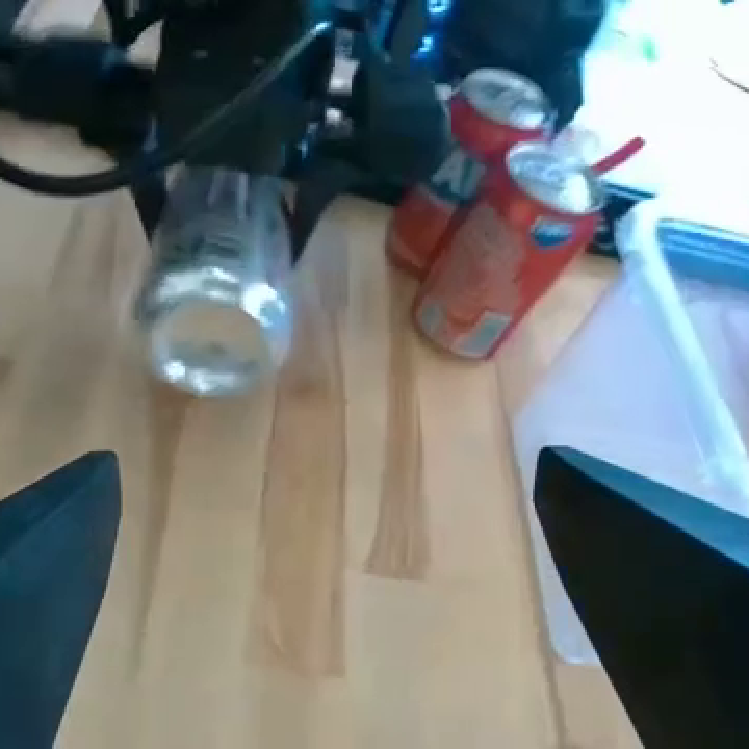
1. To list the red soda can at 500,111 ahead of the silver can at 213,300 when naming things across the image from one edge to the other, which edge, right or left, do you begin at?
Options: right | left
right
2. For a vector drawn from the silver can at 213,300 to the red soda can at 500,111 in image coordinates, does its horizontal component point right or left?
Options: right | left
right
